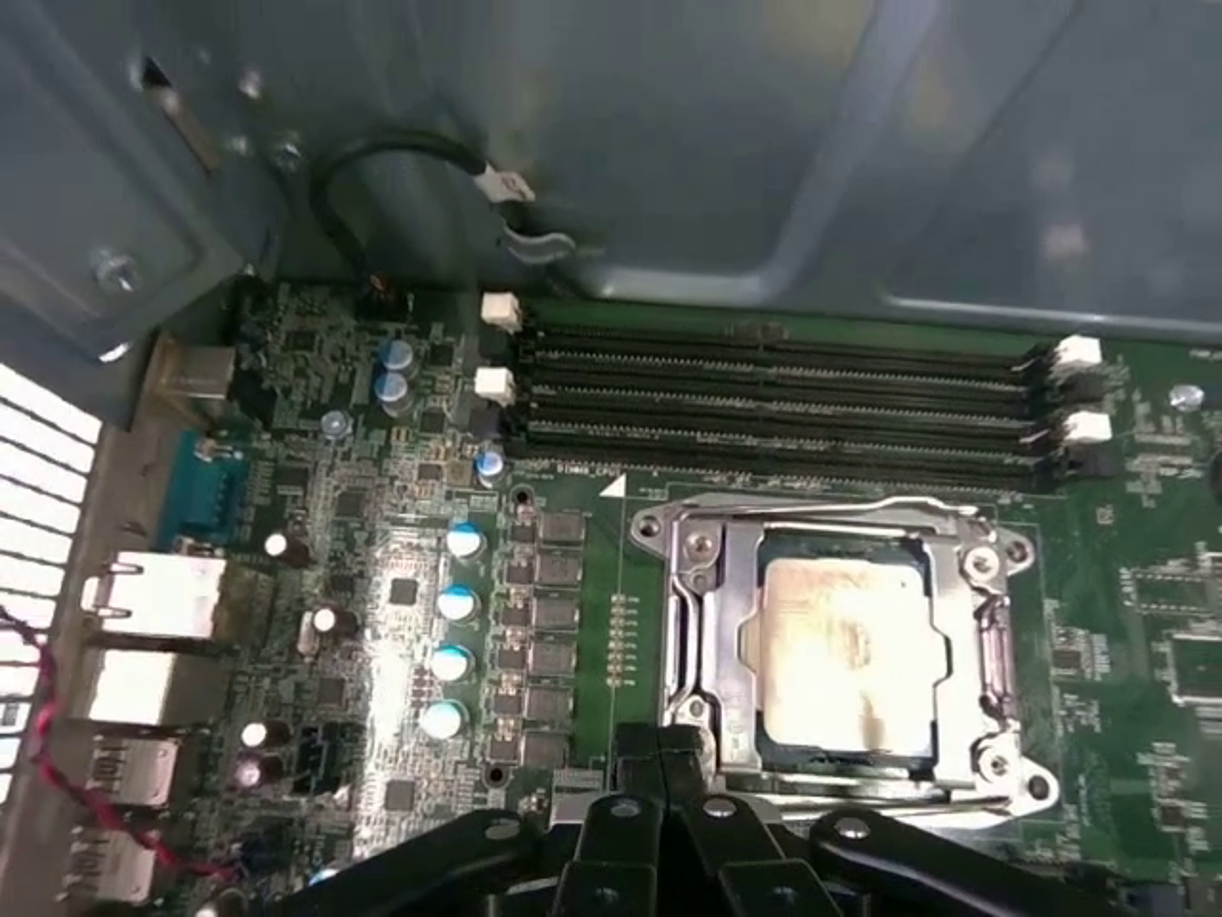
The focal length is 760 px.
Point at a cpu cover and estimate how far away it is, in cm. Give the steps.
Location: (995, 633)
Edges: (665, 661), (1012, 661)
Apparent span = 1012 - 665 = 347 px
Actual span ~ 8.3 cm
Distance from the camera = focal length * actual span / apparent span = 760 * 8.3 / 347 = 18.2 cm
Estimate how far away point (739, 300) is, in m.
0.21
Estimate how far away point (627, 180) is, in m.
0.17
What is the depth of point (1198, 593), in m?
0.19
